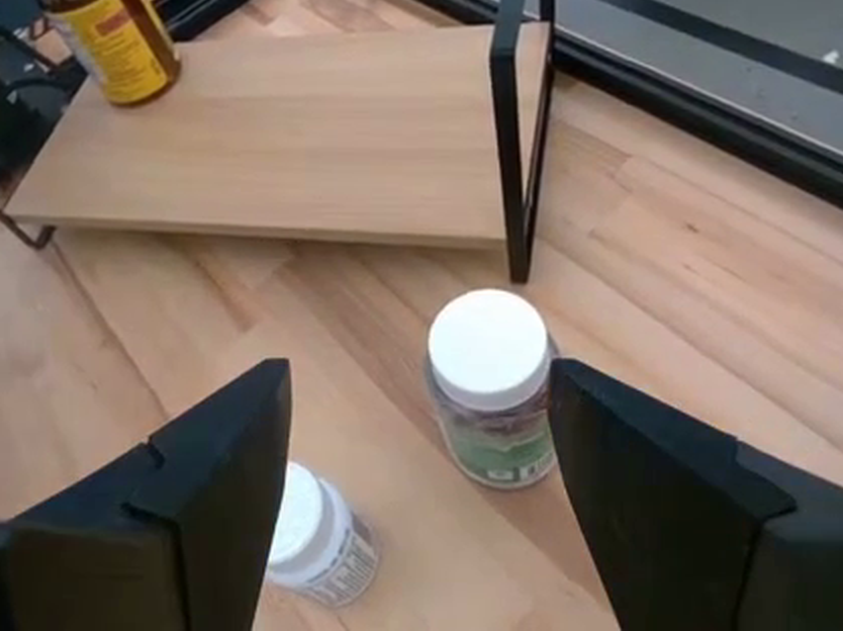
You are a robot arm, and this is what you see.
The end effector points straight at the small white-capped bottle @ column 322, row 561 after shifting 2.9 centimetres to the left and 16.0 centimetres down.
The z-distance from the camera to the small white-capped bottle @ column 322, row 561 is 28.2 centimetres.
